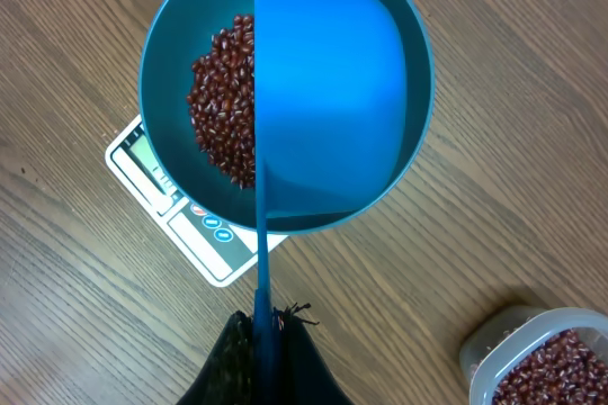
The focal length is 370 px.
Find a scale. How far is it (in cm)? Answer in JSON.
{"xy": [217, 245], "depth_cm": 30.0}
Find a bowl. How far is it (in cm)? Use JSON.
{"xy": [190, 20], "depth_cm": 22.8}
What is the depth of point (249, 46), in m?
0.25
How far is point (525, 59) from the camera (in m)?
0.29
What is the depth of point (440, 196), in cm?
30.4
